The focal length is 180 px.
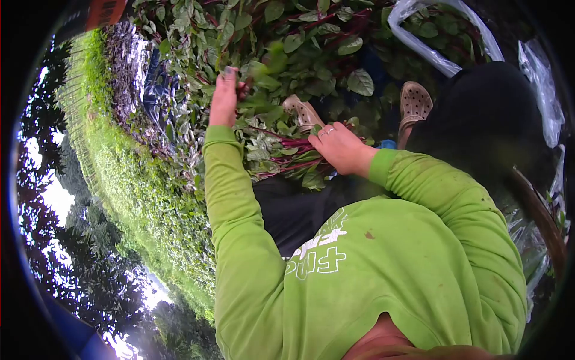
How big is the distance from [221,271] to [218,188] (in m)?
0.149

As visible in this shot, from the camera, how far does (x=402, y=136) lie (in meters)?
0.475

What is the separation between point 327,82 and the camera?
0.517 m

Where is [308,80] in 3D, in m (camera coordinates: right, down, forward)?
(0.032, -0.307, 0.522)

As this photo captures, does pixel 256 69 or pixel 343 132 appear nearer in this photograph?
pixel 256 69

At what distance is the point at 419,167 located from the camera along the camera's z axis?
0.246 metres

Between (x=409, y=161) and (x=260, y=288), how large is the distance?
0.290 metres

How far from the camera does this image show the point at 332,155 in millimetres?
398

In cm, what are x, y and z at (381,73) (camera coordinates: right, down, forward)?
(24.9, -31.1, 44.2)

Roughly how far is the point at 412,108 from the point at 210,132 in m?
0.530

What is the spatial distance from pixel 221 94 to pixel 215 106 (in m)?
0.030

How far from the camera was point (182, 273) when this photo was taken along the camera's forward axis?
467.0 centimetres

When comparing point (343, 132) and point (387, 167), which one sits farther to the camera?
point (343, 132)

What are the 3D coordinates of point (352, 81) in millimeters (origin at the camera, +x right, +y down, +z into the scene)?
(163, -288, 480)

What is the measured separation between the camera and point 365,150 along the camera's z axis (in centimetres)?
34.1

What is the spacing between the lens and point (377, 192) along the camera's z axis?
1.146 ft

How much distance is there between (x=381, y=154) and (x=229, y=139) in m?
0.283

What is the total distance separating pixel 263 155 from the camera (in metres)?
0.550

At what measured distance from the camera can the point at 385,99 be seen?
0.489 meters

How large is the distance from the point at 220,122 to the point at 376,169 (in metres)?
0.305
